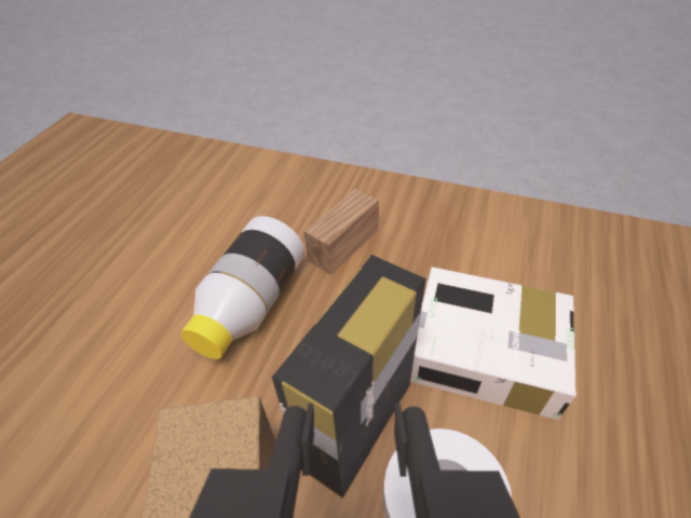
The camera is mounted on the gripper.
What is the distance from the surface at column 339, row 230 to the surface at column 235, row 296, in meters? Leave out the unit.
0.096
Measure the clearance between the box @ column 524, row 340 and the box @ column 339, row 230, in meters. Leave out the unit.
0.070
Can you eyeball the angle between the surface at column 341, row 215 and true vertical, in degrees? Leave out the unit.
90
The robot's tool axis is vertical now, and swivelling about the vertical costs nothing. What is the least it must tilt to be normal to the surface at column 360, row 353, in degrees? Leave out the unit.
0
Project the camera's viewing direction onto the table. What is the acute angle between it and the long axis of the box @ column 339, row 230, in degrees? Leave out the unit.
41
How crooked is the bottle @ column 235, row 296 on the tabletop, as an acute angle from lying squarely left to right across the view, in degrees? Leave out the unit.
67
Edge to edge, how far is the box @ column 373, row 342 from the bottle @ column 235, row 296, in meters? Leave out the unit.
0.074
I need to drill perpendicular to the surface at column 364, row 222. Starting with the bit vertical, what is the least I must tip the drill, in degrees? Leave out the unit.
90
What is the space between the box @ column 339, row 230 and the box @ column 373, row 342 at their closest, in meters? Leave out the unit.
0.084
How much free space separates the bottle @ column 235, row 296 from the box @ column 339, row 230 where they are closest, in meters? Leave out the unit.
0.007
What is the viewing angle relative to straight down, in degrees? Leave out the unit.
42
